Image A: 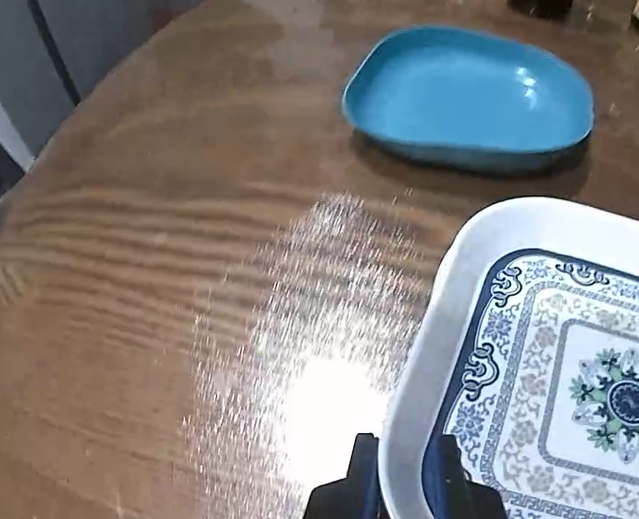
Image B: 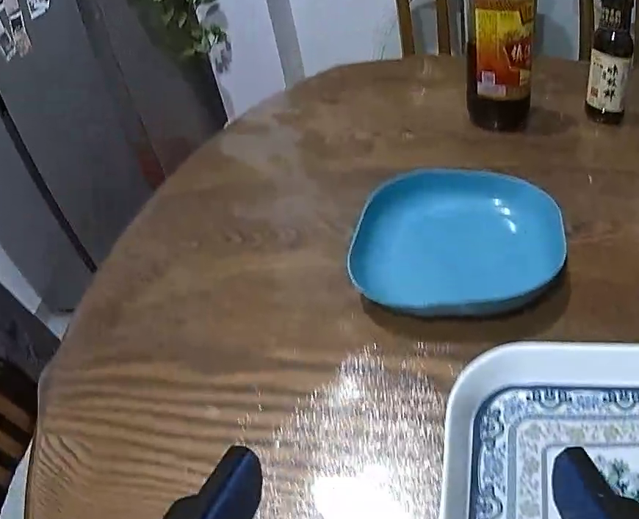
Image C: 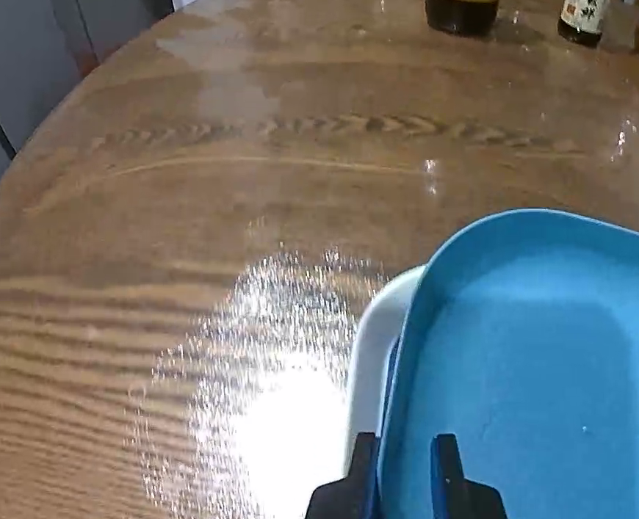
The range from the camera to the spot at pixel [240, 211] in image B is 39 centimeters.
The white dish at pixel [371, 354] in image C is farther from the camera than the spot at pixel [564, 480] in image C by 4 centimeters.
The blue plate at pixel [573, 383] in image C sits 12 centimeters from the camera.
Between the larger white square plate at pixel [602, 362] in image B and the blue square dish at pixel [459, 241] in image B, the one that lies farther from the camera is the blue square dish.
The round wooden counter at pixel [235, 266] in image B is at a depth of 33 centimeters.
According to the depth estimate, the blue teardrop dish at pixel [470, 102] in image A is 25 centimeters from the camera.
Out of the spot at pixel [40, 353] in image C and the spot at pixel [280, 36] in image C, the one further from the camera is the spot at pixel [280, 36] in image C.
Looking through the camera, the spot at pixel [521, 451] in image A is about 11 centimeters away.
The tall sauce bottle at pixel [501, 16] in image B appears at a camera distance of 32 centimeters.
